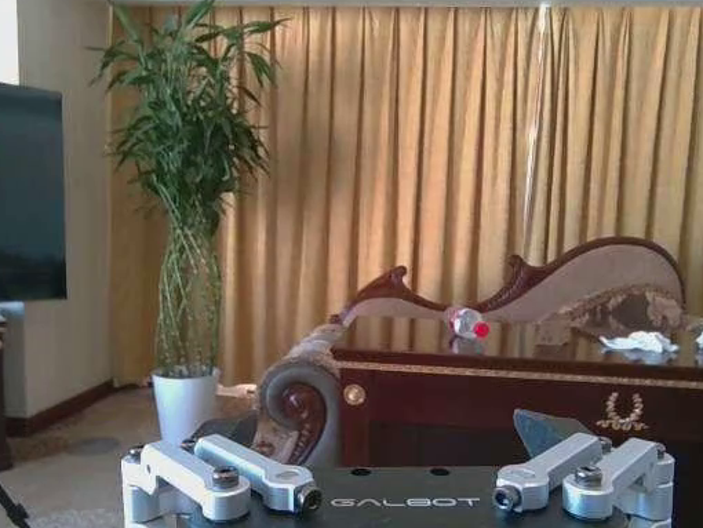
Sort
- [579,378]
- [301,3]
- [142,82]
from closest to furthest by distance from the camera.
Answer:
[579,378] → [142,82] → [301,3]

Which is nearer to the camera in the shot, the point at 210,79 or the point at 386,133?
the point at 210,79

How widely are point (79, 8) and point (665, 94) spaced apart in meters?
3.27

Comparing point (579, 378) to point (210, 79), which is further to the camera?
point (210, 79)

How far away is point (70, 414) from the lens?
9.692 feet

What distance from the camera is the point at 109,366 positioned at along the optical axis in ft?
11.09

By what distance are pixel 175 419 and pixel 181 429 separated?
6.0 cm

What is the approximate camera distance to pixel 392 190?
10.514 ft

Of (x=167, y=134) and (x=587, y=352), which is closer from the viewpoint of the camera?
(x=587, y=352)

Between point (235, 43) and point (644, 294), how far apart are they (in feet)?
7.12

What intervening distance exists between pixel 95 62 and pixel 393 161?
1.80 metres

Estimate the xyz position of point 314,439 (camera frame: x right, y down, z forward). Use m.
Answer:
(-0.124, 0.597, 1.815)

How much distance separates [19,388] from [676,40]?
3913mm

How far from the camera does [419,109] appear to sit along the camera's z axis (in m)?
3.15

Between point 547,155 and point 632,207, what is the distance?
1.872 feet

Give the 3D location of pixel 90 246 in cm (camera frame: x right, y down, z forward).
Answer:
(-150.9, -10.1, 315.4)

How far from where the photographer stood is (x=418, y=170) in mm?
3177

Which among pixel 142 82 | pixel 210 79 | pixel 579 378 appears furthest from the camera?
pixel 210 79

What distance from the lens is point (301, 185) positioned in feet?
10.64

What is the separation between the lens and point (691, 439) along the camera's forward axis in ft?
3.40

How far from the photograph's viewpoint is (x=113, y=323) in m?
3.37

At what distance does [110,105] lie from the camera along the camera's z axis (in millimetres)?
3319

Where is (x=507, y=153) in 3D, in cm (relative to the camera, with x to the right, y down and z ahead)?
(88.7, -62.3, 308.9)
